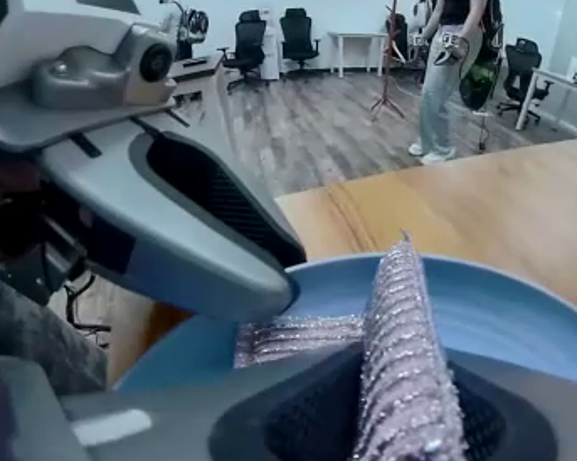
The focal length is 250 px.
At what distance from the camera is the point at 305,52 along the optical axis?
10.962 feet

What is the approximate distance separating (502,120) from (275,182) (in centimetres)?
269.1

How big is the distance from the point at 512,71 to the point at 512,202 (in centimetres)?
330.0

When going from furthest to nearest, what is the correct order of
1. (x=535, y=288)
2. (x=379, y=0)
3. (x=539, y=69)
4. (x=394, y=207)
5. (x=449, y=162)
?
(x=379, y=0)
(x=539, y=69)
(x=449, y=162)
(x=394, y=207)
(x=535, y=288)

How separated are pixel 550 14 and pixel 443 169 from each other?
4.343 m

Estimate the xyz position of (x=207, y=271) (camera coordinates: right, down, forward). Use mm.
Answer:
(-25, 13, 83)

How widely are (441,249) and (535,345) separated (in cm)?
8.9

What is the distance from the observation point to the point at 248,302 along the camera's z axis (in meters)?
0.092

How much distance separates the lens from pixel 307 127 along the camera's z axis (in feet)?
7.354

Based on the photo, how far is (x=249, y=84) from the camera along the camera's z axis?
3.698m

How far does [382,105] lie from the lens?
2.437 metres

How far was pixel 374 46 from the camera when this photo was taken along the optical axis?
3.455m

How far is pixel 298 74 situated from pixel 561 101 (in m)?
3.906

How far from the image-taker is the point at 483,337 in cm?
9.8

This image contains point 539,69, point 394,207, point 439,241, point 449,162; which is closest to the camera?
point 439,241

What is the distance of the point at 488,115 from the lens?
2.184m

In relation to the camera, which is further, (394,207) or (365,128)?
(365,128)

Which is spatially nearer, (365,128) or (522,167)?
(522,167)

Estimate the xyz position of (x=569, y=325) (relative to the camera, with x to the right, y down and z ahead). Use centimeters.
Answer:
(13.3, 5.2, 7.1)

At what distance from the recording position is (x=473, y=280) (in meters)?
0.105

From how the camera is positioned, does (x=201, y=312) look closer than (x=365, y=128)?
Yes

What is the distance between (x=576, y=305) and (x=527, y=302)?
65 mm

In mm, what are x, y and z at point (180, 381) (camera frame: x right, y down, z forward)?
(-51, 65, 109)
